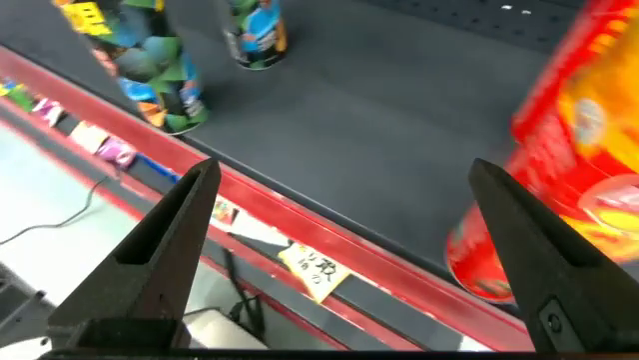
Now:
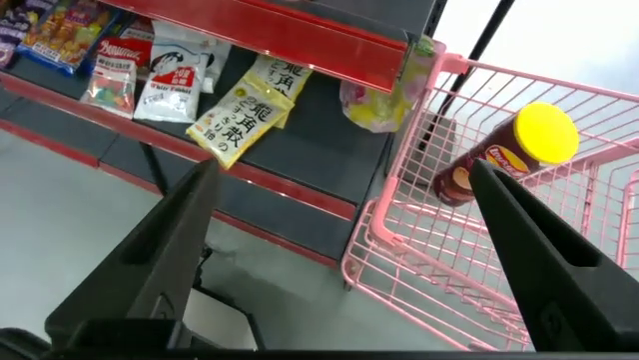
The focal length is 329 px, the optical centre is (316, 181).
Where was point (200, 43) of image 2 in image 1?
hidden
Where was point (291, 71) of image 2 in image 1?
hidden
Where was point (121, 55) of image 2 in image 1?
hidden
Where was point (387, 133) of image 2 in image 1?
hidden
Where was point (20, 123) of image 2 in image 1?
[113, 191]
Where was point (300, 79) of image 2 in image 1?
hidden
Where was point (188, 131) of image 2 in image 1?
[280, 255]
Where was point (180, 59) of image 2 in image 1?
hidden
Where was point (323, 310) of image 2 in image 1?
out of view
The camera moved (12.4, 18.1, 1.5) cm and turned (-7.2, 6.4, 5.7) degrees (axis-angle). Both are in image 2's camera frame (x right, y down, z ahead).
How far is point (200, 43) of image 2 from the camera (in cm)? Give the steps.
Same point in image 1: hidden, so can't triangulate
Depth by eye ≈ 70.9 cm
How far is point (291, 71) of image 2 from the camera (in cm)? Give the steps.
Same point in image 1: hidden, so can't triangulate
Depth by eye ≈ 71.6 cm
